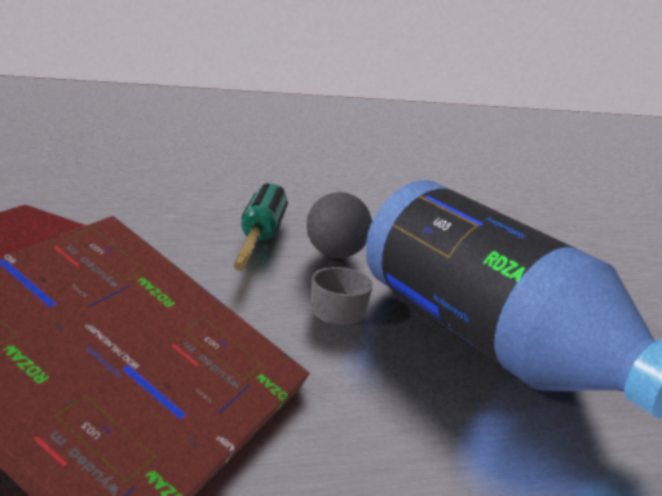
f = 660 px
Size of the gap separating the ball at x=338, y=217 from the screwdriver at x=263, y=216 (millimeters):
20
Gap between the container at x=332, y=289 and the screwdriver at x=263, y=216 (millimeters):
41
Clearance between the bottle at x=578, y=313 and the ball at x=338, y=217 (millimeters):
30
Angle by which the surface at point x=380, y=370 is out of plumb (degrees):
90
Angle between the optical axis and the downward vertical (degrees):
66
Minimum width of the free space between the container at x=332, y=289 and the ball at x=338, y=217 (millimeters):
37
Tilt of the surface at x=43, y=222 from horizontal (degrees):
0
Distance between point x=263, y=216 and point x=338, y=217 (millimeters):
54
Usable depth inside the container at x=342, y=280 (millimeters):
15
